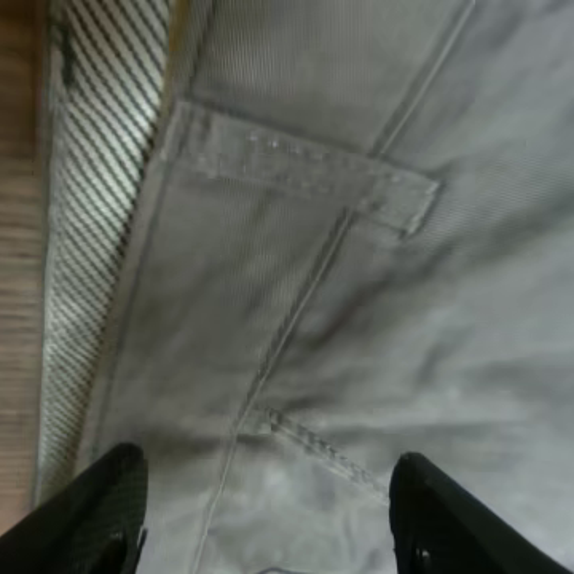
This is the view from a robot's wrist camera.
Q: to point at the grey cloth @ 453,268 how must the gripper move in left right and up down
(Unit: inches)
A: 1.6in right, 1.0in up
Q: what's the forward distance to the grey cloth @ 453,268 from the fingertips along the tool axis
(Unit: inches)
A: 1.4in
